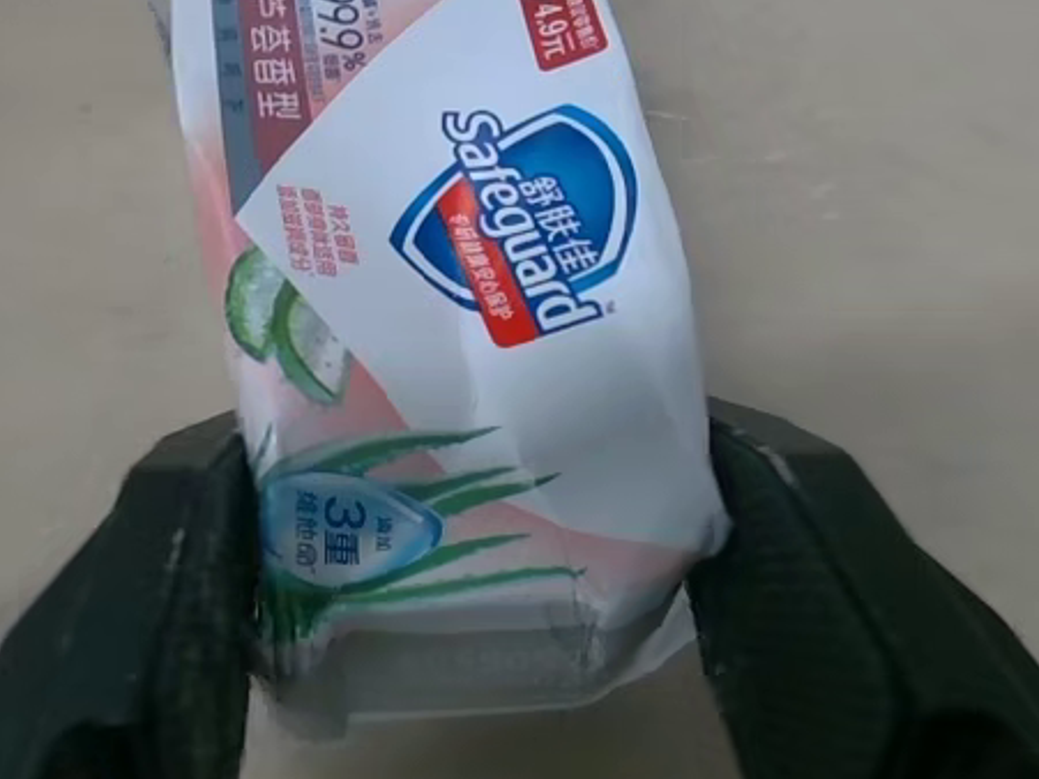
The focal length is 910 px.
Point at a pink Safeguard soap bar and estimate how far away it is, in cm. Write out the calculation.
Location: (436, 217)
Endpoints: (221, 312), (679, 244)
Size in pixels = sqrt((679 - 221)**2 + (312 - 244)**2) = 463 px
Real size ~ 4.9 cm
Depth = focal length * real size / size in pixels = 910 * 4.9 / 463 = 9.6 cm
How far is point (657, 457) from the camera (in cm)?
8.4
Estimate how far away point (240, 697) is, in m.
0.08
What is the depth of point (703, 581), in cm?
8.6
